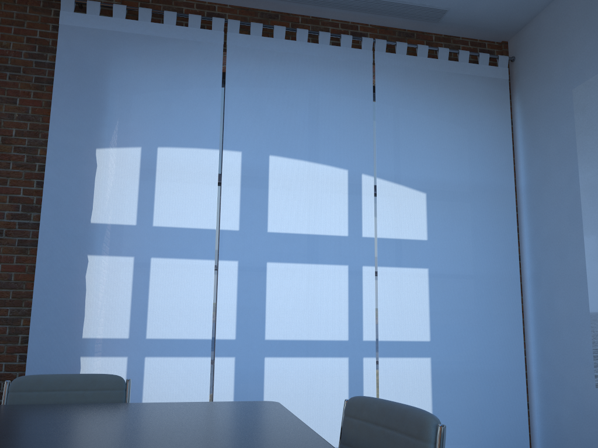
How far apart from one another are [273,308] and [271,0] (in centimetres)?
269

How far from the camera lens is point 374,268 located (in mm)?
4388

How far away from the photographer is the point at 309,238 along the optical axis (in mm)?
4308

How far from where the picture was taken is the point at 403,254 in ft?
14.6

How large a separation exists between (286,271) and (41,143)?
217cm

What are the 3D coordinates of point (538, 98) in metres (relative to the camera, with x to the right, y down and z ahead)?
(2.14, -1.31, 4.63)

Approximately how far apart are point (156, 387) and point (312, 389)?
1202 mm

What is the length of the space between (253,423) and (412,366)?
2717 mm

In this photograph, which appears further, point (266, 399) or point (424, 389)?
point (424, 389)

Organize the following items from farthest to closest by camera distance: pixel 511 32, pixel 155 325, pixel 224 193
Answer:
pixel 511 32, pixel 224 193, pixel 155 325

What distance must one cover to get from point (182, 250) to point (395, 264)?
1786 millimetres

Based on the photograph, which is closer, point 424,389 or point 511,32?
point 424,389

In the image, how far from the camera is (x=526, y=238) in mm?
4706

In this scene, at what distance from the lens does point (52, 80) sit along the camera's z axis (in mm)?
4154

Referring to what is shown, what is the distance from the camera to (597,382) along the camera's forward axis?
3814 mm

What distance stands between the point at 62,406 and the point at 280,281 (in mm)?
2210

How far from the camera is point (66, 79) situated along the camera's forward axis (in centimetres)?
410

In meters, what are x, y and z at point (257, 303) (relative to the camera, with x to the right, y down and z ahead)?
(-0.33, 0.47, 4.14)

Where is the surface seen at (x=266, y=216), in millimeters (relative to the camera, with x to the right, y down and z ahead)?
(-267, -230, 4262)

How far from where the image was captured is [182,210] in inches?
162

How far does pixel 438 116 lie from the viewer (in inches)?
187

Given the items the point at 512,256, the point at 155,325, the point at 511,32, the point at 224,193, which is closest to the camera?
the point at 155,325

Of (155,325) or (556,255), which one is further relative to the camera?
(556,255)
